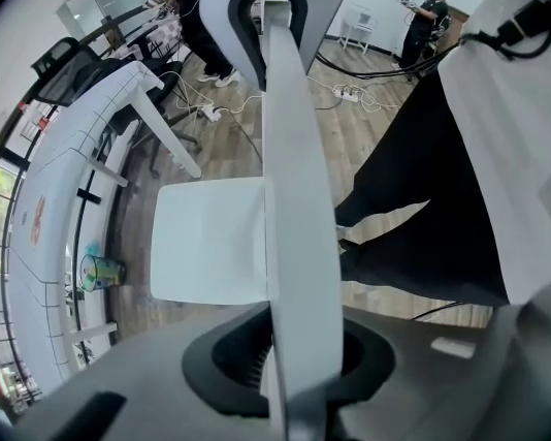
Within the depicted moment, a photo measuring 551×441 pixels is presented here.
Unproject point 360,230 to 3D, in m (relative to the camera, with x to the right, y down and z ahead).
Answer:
(0.525, 0.061, 0.888)

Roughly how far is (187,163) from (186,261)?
67.0 centimetres

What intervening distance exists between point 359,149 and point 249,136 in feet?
2.72

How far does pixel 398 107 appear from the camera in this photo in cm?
120.0

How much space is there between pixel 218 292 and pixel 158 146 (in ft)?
3.88

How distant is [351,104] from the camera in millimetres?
1176

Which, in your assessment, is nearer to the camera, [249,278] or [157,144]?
[249,278]

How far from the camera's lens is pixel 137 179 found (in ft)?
3.31

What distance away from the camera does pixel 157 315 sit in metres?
0.76

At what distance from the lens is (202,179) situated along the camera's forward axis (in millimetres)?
990

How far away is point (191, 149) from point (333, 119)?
1149 millimetres

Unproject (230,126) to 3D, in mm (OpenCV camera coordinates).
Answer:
(-351, -738, 1103)

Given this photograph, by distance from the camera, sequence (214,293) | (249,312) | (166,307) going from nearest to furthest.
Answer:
(249,312) → (214,293) → (166,307)

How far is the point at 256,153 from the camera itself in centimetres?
103.3

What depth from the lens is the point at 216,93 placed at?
4.003 ft

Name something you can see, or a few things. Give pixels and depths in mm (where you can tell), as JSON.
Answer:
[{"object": "seat", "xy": [206, 239], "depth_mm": 446}, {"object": "backrest", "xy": [299, 203]}]

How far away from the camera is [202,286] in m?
0.42

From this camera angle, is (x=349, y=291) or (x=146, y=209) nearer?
(x=349, y=291)
